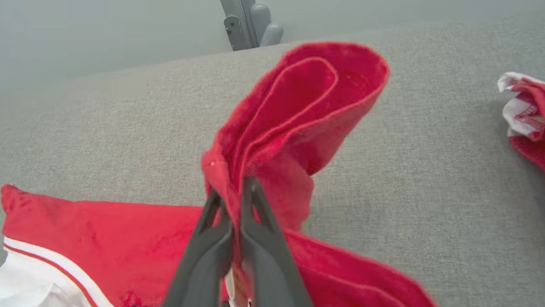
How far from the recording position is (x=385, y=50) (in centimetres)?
34.7

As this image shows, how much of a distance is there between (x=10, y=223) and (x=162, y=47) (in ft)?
1.907

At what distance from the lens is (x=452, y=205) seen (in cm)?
24.4

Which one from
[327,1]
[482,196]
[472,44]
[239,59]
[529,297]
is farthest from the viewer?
[327,1]

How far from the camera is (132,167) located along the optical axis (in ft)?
1.002

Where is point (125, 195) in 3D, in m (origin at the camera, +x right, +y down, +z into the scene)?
(-0.147, 0.042, 0.287)

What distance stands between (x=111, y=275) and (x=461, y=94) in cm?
34.2

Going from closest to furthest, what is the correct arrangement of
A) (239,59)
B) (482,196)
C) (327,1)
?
(482,196)
(239,59)
(327,1)

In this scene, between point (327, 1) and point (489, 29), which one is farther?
point (327, 1)

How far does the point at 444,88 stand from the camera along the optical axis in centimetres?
30.5

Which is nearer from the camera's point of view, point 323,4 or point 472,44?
point 472,44

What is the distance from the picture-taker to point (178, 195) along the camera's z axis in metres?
0.278

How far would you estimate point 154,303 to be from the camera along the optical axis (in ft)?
0.694

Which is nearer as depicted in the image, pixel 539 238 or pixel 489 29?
pixel 539 238

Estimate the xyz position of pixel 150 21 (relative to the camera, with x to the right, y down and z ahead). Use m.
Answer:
(-0.279, -0.306, 0.674)

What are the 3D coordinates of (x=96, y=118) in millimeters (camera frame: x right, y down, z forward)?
(-224, -46, 362)

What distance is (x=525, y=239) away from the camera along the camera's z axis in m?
0.226

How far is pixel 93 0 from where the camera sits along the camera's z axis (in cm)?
62.7

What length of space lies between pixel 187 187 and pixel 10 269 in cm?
17.9

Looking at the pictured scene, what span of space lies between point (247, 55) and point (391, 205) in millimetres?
252

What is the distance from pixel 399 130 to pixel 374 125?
2.1cm

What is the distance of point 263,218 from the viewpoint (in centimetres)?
8.8

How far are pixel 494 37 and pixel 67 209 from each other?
0.462 metres
